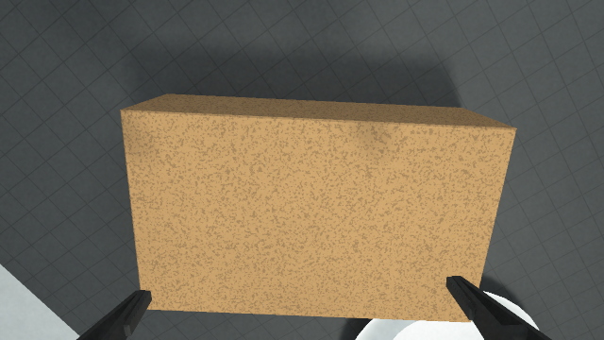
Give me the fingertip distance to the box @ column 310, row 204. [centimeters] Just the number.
6.5
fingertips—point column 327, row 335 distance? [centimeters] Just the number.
19.2
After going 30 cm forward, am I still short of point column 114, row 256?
No
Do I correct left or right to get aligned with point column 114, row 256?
left
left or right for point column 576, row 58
right
